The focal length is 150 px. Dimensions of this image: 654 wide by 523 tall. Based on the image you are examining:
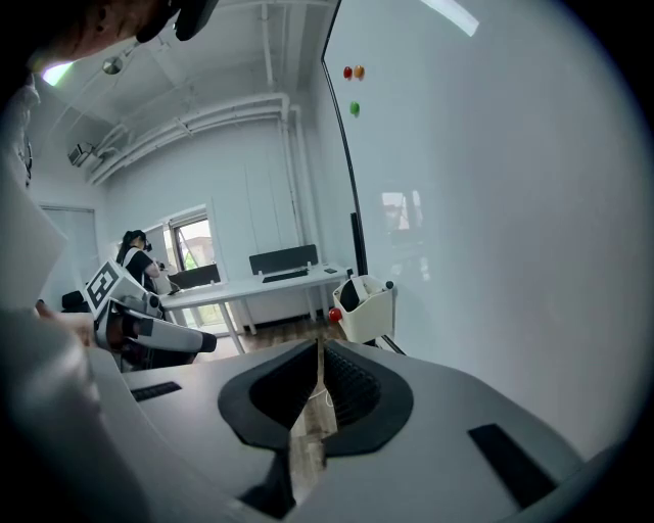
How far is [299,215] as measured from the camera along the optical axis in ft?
6.108

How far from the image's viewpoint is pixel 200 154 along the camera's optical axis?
57.44 inches

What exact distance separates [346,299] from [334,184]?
1564mm

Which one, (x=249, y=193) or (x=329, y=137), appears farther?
(x=249, y=193)

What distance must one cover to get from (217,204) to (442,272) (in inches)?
87.87

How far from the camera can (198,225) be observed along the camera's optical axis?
5.939 feet

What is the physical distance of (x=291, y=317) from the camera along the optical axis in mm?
2035

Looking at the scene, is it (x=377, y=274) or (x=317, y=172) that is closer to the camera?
(x=377, y=274)

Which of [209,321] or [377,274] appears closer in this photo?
[377,274]

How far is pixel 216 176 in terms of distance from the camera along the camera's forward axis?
1.570m

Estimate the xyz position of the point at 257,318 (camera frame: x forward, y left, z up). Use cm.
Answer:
(192.3, 92.0, -74.2)

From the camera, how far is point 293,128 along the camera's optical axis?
165.5cm

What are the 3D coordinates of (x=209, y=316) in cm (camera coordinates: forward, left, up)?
(206.0, 184.0, -84.5)

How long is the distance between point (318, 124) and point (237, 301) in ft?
8.268

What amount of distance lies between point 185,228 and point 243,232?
1.059 meters

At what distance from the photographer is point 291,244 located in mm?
1908

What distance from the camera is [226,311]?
4.142 feet
